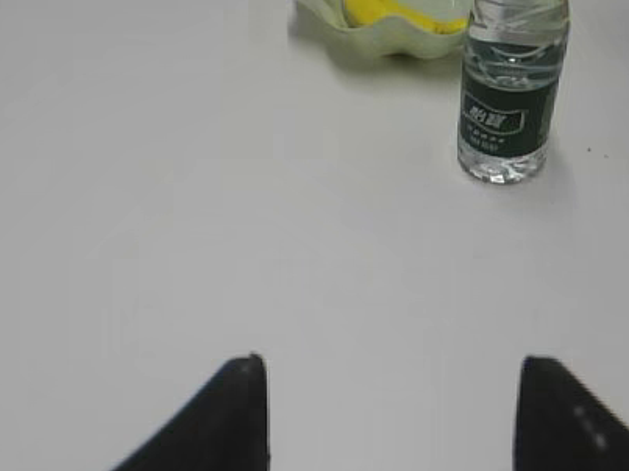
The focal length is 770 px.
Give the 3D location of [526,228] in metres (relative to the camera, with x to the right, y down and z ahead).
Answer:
(0.130, -0.004, 0.461)

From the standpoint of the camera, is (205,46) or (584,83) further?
(205,46)

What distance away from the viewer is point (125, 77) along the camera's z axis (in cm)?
58.7

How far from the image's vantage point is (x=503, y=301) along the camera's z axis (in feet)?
1.397

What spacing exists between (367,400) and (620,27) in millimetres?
387

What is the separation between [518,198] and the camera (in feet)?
1.563

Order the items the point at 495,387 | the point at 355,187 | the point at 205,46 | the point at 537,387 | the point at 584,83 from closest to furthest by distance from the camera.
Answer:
the point at 537,387, the point at 495,387, the point at 355,187, the point at 584,83, the point at 205,46

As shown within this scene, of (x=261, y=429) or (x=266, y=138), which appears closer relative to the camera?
(x=261, y=429)

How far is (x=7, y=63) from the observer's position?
607 mm

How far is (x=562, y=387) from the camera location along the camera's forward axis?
0.104 m

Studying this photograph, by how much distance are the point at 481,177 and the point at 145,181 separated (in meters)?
0.218

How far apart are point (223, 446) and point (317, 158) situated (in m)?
0.429

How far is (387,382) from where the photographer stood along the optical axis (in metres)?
0.397

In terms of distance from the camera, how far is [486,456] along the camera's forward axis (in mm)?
367

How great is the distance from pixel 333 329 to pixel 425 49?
0.778 ft

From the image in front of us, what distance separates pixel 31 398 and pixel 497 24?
0.310 m

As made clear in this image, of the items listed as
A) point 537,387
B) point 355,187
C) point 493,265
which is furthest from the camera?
point 355,187

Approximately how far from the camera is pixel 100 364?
418 mm

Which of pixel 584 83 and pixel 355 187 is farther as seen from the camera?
pixel 584 83

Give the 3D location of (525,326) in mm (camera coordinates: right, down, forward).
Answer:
(115, 50, 414)

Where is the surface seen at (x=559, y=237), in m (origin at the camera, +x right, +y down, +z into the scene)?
(0.147, 0.002, 0.453)

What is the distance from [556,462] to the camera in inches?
3.77

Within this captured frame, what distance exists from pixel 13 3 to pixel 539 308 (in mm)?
506
